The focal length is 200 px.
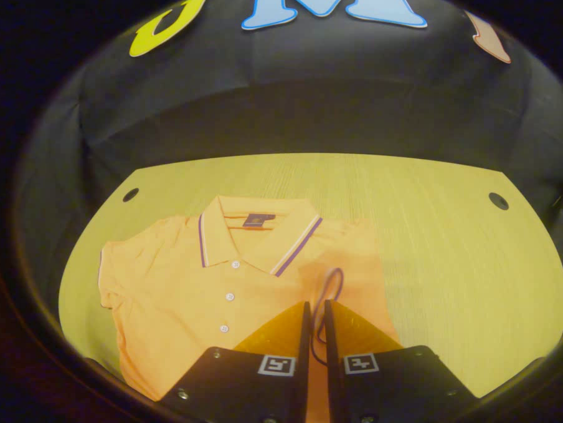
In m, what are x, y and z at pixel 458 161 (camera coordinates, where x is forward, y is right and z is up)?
(0.312, 0.408, 0.143)

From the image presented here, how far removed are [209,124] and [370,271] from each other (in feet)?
1.466

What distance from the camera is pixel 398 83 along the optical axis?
0.241 meters

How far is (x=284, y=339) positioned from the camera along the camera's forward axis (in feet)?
0.292

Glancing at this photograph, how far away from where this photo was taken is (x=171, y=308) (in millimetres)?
183

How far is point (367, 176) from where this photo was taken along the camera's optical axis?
316 millimetres

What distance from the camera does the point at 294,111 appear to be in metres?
0.343

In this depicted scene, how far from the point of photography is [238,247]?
9.23 inches

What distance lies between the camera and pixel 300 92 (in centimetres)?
30.8

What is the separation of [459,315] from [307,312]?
0.571 ft

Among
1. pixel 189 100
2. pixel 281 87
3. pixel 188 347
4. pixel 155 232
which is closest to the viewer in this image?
pixel 188 347

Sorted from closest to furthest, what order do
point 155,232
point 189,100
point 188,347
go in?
point 188,347 < point 155,232 < point 189,100

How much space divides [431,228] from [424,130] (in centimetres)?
25.0

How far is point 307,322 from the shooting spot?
10.9cm

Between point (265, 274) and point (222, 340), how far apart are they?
3.86 inches

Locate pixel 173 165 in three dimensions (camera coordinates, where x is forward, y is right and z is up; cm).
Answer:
(48.3, -30.9, 14.7)

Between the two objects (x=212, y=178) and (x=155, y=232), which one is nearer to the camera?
(x=155, y=232)

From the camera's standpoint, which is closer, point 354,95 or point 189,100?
point 354,95

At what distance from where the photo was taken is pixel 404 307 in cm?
14.8

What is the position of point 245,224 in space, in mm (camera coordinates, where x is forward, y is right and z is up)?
(261, -49, -19)

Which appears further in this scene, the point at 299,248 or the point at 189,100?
the point at 189,100

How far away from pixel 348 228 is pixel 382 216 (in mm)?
57

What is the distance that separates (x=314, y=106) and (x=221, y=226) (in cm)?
29.3
